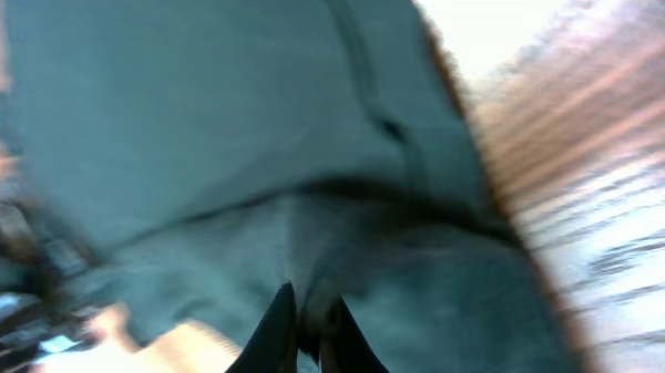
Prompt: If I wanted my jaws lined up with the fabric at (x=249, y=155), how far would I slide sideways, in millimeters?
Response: left by 21 millimeters

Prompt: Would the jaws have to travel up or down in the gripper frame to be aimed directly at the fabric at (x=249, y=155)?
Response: up

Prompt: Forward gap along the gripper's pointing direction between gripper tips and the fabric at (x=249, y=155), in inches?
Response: 2.0 inches

